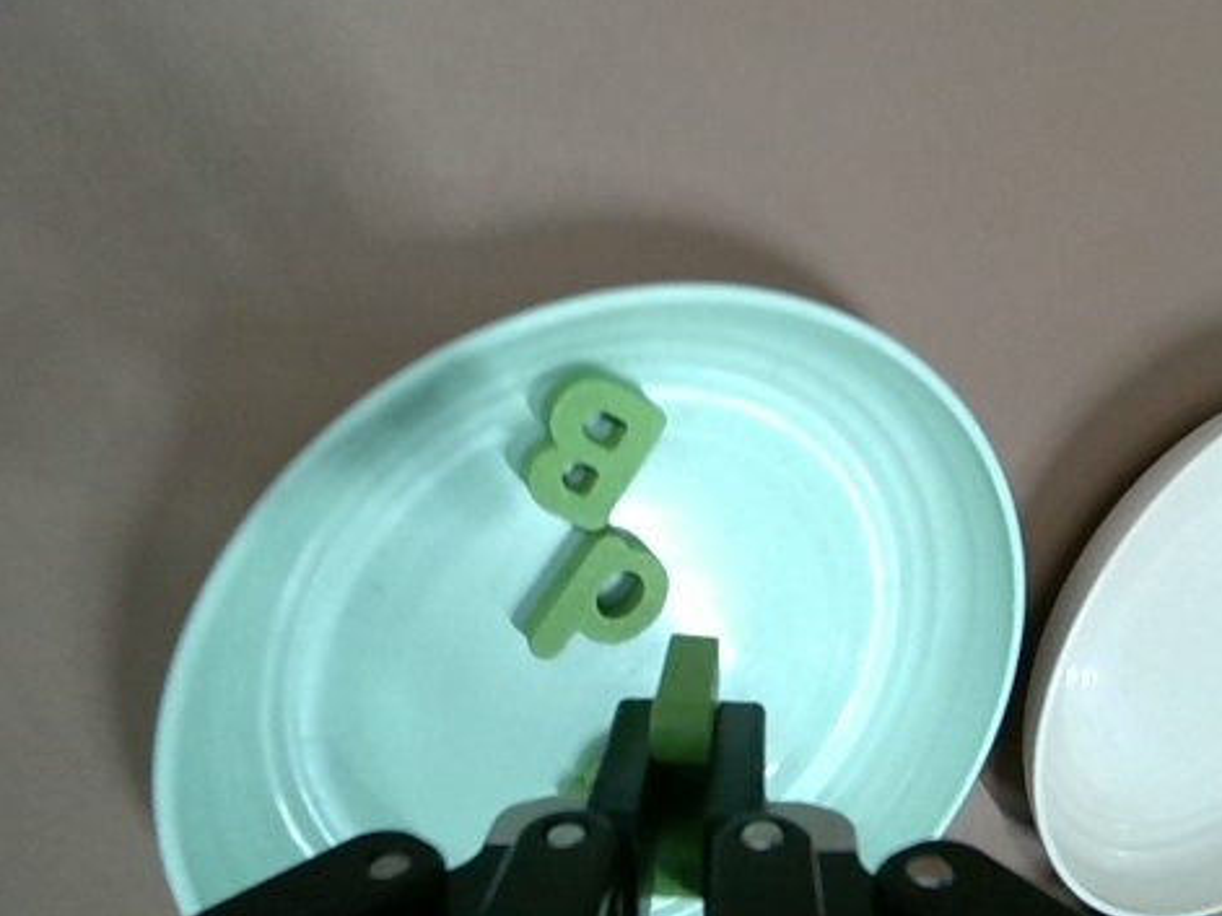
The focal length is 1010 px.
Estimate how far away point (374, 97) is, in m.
0.187
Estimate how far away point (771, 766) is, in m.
0.269
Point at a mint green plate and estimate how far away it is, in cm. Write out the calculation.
Position in the image: (356, 691)
Edge pixels: (190, 616), (1021, 553)
Size in the image = sqrt((1021 - 190)**2 + (616 - 553)**2) = 833 px
Real size ~ 18.4 cm
Distance from the camera = focal length * real size / size in the image = 1010 * 18.4 / 833 = 22.3 cm
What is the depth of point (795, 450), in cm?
24.1
